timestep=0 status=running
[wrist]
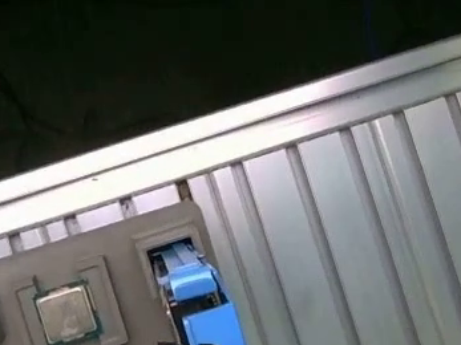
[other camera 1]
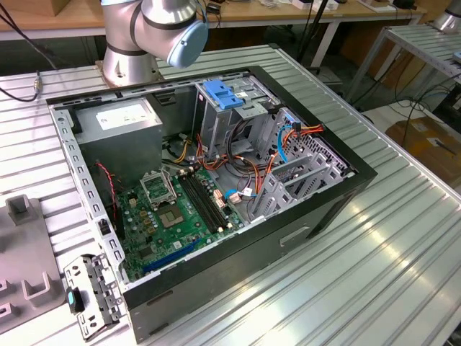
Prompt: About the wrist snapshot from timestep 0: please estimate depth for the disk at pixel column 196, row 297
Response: 204 millimetres

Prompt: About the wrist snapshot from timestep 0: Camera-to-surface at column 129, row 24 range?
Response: 1169 millimetres

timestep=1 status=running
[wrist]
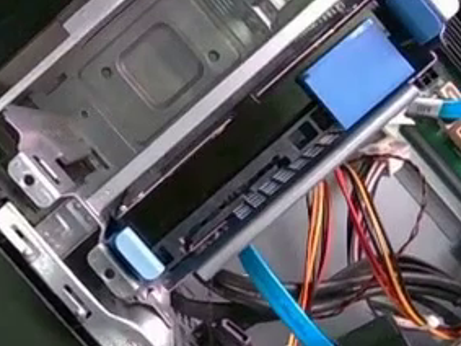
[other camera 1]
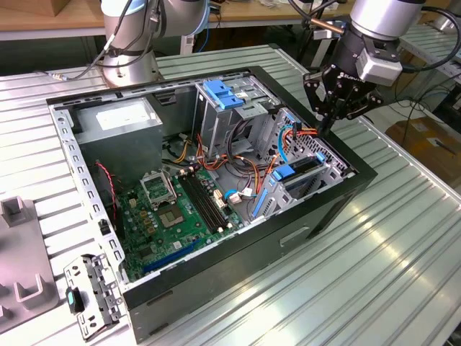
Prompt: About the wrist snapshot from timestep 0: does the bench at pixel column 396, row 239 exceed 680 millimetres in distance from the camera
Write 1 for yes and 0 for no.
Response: 0

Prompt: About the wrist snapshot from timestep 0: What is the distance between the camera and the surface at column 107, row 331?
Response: 334 millimetres

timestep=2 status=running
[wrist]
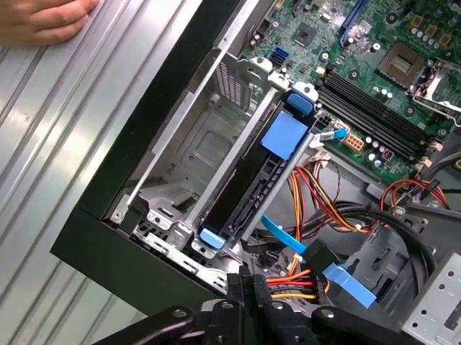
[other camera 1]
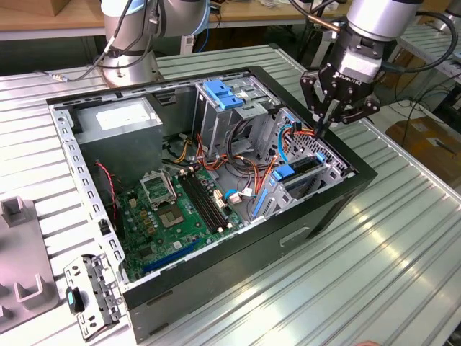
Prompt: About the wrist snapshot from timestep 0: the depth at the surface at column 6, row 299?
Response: 329 millimetres

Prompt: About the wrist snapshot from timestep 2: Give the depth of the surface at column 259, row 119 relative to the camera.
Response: 193 millimetres

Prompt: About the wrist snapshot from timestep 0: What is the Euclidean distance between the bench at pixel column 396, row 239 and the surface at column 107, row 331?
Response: 209 millimetres

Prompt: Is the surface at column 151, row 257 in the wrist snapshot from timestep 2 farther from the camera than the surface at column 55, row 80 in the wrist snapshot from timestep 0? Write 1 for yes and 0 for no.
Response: 0

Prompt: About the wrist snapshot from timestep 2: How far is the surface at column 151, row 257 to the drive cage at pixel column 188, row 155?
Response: 186 millimetres

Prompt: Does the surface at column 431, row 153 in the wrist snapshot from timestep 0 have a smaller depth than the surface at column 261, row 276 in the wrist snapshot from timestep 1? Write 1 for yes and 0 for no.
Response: 0

